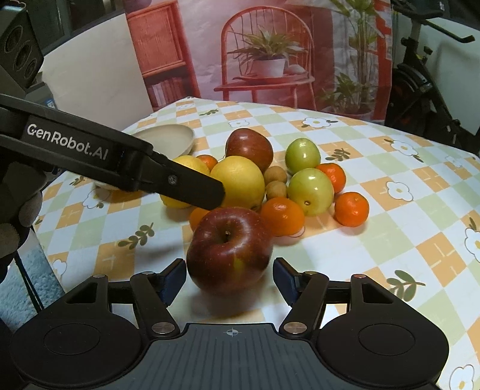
**Set the gripper width for the dark red apple at column 230, row 249: how wide is it in cm?**
4.7

